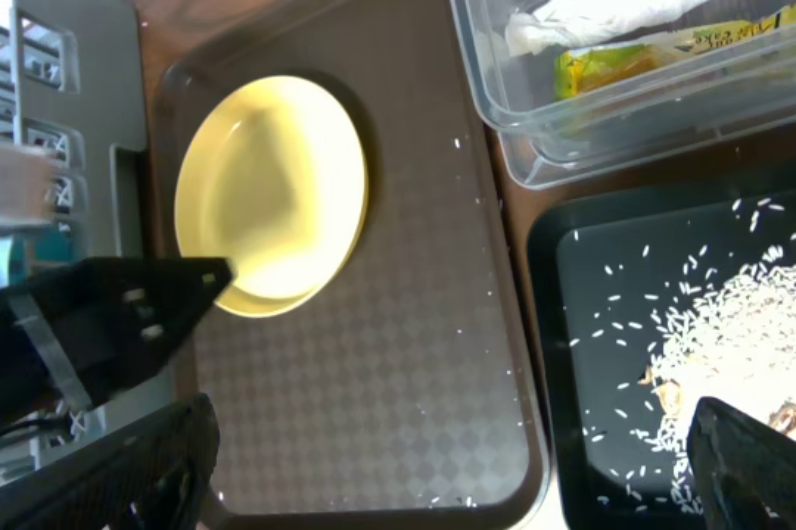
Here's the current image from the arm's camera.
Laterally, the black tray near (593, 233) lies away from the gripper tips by 3.4 in right.
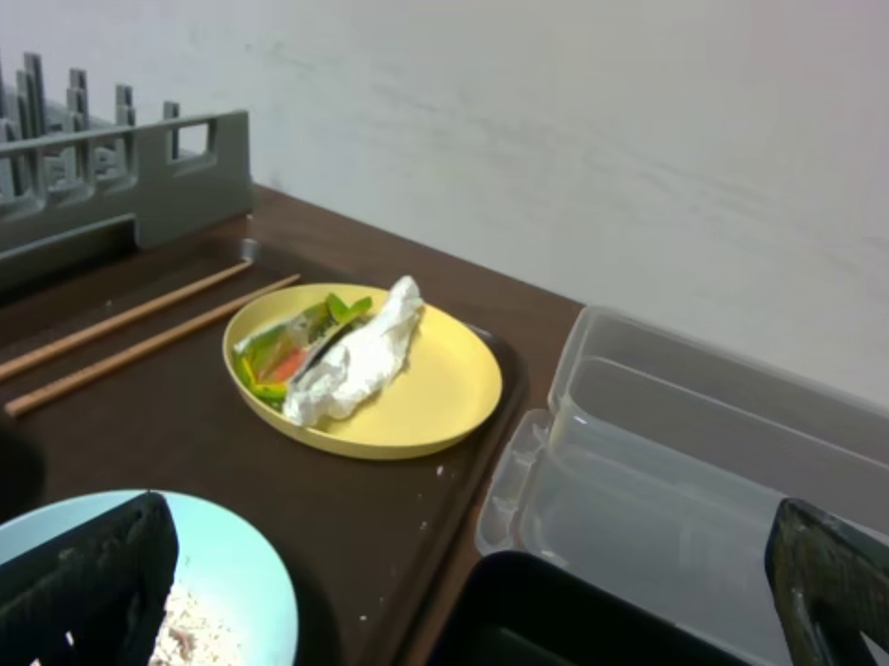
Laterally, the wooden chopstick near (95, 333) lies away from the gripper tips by 9.1 in left.
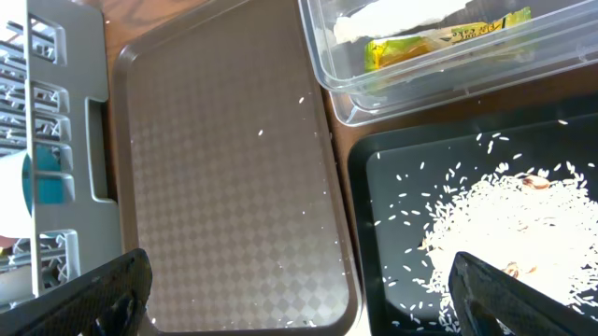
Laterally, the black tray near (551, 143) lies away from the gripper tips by 8.0 in right.
